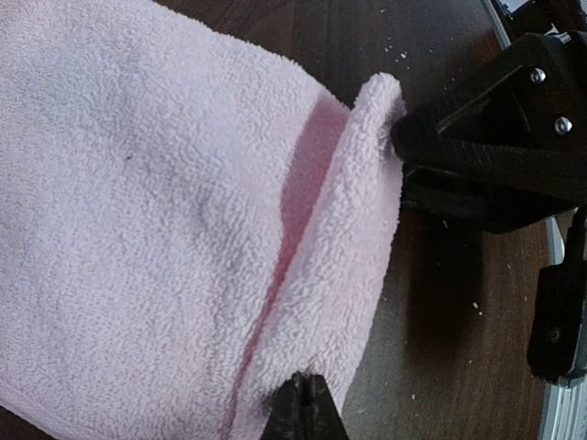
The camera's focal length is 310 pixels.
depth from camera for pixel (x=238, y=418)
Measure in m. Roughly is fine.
0.08
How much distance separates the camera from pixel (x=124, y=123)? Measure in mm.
79
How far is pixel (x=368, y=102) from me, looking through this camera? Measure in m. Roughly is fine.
0.10
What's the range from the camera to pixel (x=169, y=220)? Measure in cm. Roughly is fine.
8
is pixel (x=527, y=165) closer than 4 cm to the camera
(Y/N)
N.
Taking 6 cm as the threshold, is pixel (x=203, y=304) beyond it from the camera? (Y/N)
Y.
